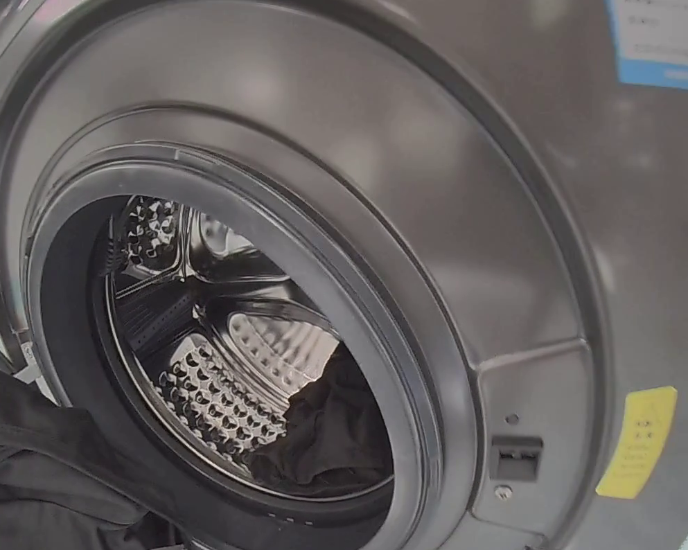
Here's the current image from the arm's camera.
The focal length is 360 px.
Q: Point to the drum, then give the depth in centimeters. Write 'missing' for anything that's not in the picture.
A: <235, 363>, 55 cm
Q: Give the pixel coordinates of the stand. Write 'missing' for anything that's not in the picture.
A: missing
